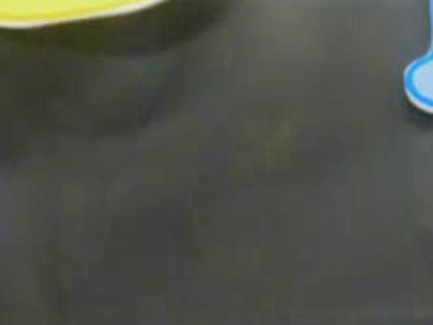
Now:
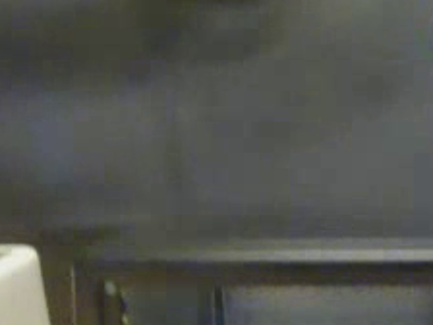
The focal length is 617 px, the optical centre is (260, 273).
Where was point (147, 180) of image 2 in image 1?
[22, 289]
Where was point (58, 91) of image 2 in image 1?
out of view
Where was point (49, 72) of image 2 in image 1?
out of view
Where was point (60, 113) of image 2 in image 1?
out of view
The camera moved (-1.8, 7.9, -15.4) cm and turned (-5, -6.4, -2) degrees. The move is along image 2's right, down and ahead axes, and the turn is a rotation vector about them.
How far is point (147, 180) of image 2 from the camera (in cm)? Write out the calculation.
Match in image 1: (22, 289)
Lens distortion: too large to triangulate
Estimated depth ≈ 65.0 cm
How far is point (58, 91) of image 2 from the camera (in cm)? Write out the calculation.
Match in image 1: out of view, so can't triangulate
Estimated depth ≈ 63.5 cm
